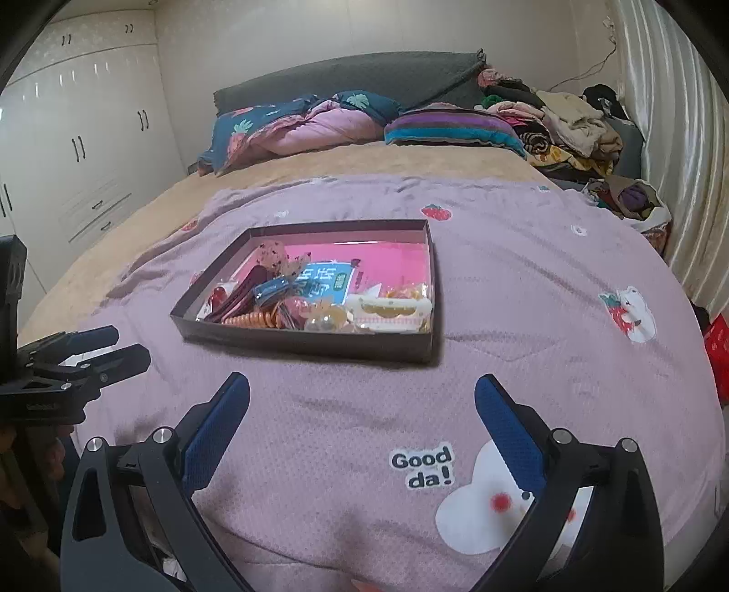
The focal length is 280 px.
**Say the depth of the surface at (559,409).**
18.3 cm.

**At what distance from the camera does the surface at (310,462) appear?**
19.0 cm.

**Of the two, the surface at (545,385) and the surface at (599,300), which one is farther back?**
The surface at (599,300).

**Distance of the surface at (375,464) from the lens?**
18.4 cm.

